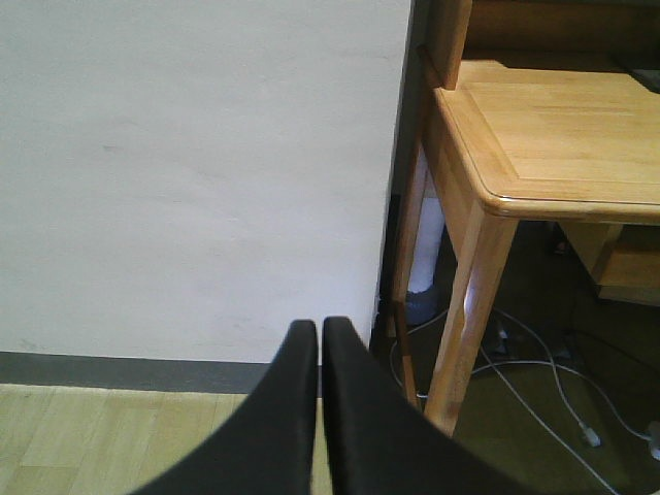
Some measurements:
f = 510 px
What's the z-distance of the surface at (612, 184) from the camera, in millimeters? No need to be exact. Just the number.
542
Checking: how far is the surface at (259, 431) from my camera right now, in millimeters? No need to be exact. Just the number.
73
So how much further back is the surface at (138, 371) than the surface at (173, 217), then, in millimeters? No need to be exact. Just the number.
244
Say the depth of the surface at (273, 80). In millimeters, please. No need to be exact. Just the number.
752
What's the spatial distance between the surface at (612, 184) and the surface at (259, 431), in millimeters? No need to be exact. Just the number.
571
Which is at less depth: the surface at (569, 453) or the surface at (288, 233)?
surface at (288, 233)
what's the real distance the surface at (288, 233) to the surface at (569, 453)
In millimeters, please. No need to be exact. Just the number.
781
